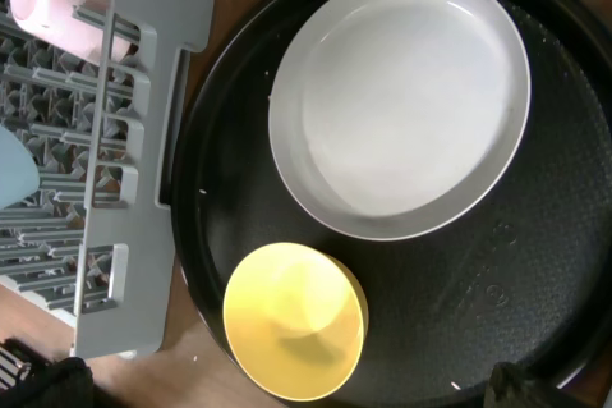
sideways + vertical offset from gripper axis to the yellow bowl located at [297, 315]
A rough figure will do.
0.01 meters right, 0.15 meters down
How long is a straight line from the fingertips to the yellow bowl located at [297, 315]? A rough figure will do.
0.27 meters
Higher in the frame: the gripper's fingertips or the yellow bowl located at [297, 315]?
the yellow bowl located at [297, 315]
